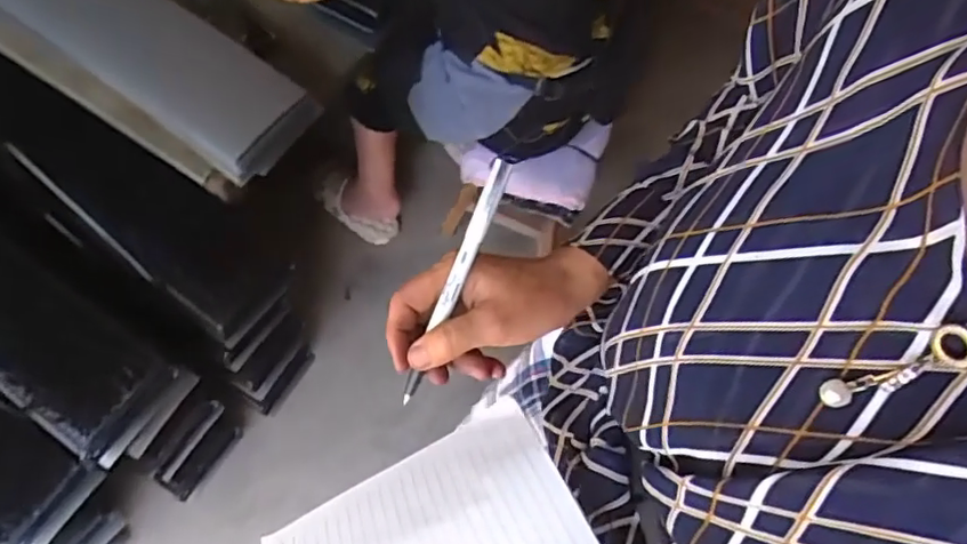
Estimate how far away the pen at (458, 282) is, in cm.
40.0
